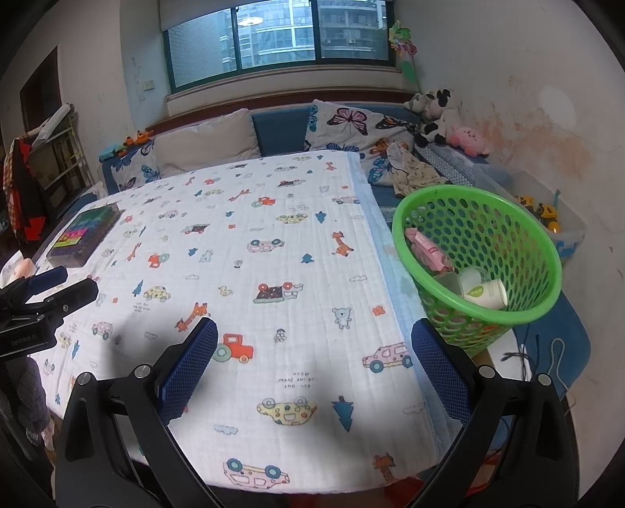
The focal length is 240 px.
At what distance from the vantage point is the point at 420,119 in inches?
47.01

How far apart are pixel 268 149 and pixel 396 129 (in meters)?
0.72

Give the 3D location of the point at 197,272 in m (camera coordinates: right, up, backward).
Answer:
(-0.162, -0.029, -0.307)

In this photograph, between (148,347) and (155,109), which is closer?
(148,347)

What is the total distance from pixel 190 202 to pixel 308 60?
6.281 ft

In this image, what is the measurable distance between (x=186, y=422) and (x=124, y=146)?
1789 mm

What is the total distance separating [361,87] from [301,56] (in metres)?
0.64

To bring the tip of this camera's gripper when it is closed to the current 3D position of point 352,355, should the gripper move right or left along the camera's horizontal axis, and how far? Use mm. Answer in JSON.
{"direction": "right", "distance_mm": 35}

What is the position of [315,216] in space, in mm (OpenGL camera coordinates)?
(2, 57, -387)

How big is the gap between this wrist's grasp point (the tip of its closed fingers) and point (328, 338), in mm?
110

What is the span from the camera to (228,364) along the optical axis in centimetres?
20.8

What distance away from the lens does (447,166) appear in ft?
3.22

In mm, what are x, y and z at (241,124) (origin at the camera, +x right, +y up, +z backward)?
(-390, 677, -1113)

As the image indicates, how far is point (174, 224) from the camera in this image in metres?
0.41

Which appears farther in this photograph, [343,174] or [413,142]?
[413,142]

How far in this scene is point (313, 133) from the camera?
1165mm

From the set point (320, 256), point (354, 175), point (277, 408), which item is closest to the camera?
point (277, 408)

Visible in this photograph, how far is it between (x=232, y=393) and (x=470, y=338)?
275 millimetres

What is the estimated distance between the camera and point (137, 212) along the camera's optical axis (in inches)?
18.91

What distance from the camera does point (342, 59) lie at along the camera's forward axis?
61.89 inches

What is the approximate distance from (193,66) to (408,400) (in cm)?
253.1

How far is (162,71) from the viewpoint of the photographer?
1358 mm

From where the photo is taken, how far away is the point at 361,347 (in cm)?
21.5

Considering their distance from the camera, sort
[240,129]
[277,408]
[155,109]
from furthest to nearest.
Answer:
[155,109] → [240,129] → [277,408]

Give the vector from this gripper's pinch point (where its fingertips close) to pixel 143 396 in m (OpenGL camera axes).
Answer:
(-0.054, -0.008, 0.079)

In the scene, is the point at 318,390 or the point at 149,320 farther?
the point at 149,320

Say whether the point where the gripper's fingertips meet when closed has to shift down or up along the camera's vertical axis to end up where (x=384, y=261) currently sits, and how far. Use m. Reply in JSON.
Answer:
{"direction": "up", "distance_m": 0.025}
